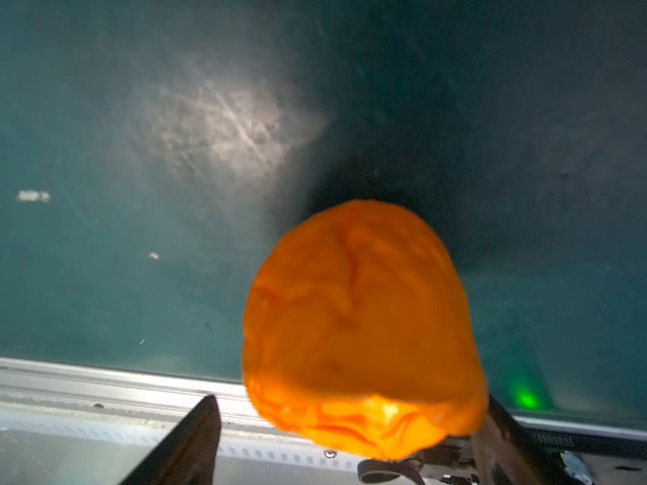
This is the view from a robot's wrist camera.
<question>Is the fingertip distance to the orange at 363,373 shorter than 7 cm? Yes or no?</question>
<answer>yes</answer>
